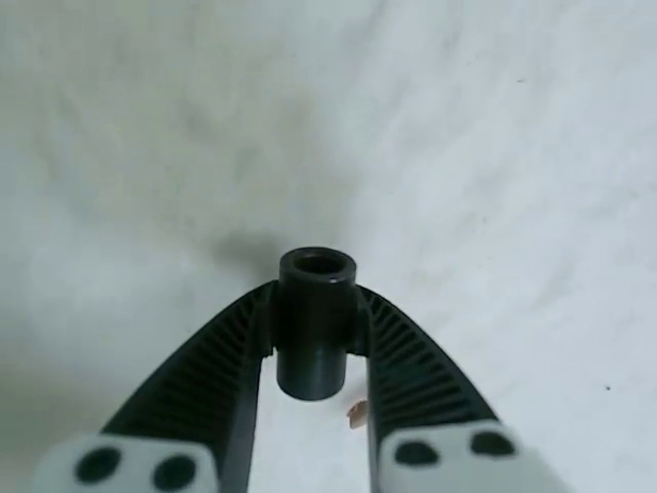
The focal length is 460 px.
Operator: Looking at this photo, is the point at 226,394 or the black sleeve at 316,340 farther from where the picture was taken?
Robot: The black sleeve at 316,340
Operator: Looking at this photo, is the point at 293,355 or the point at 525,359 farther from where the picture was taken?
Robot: The point at 525,359
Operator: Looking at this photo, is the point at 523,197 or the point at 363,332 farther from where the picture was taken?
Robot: The point at 523,197
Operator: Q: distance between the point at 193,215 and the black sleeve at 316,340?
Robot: About 5.3 centimeters
